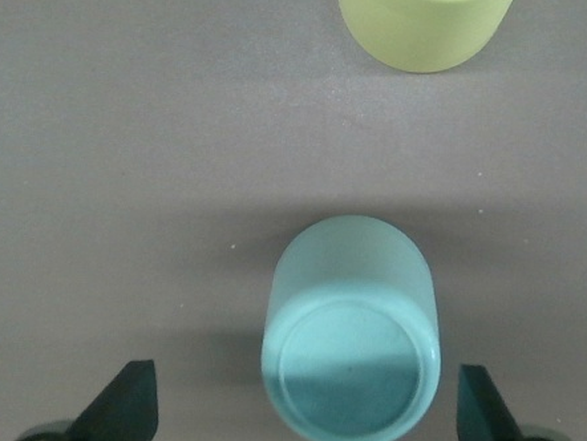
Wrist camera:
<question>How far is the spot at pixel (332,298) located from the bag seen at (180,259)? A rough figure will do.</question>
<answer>I can't see the bag here.</answer>
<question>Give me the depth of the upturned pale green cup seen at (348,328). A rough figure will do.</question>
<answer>Approximately 157mm.</answer>
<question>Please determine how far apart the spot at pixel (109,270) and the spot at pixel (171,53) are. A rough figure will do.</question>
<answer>That's roughly 105mm.</answer>
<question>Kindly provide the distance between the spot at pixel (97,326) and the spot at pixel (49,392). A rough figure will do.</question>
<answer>About 42mm apart.</answer>
